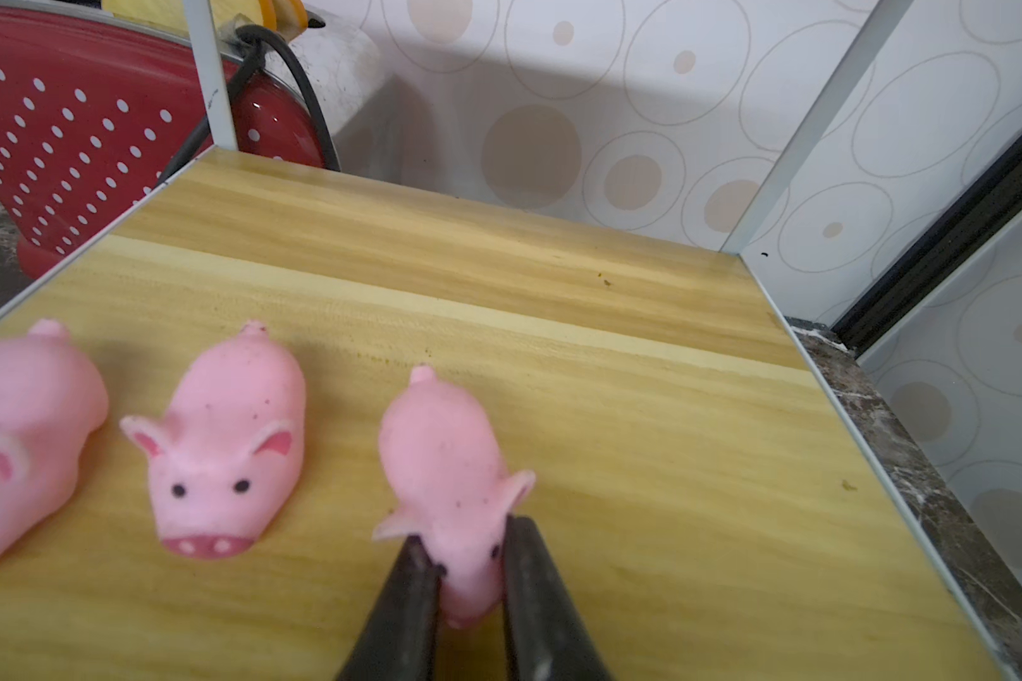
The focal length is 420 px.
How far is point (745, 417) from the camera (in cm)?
15.3
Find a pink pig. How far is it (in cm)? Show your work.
Position in the image: (222, 447)
Edge pixels: (177, 388), (278, 510)
Apparent size = √((278 - 177)² + (510 - 388)²) = 158 px
Real size ≈ 3.5 cm
Distance from the camera = focal length · real size / apparent size = 420 · 3.5 / 158 = 9.3 cm
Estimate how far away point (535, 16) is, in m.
0.371
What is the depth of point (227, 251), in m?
0.167
